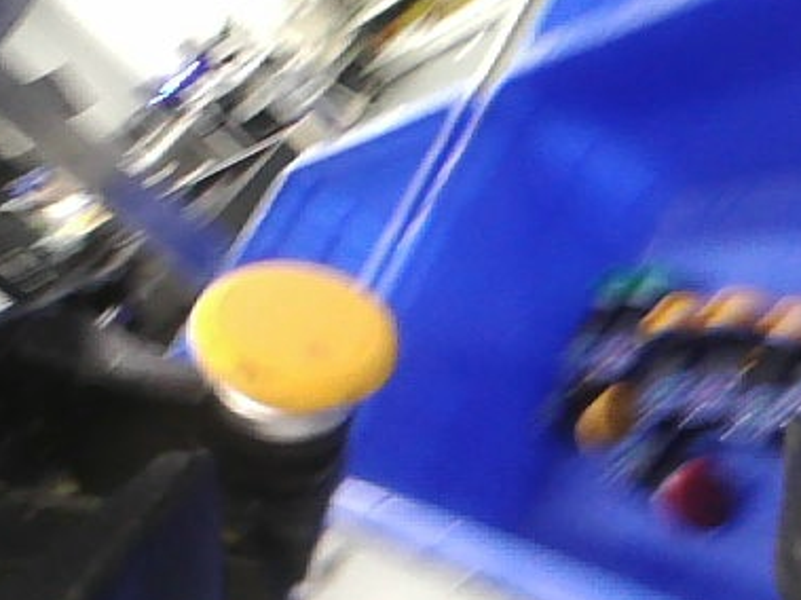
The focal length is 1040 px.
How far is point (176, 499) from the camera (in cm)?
10.1
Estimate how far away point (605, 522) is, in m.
0.62
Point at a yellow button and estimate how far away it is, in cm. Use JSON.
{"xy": [299, 339], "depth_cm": 19.2}
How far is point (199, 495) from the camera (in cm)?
10.8
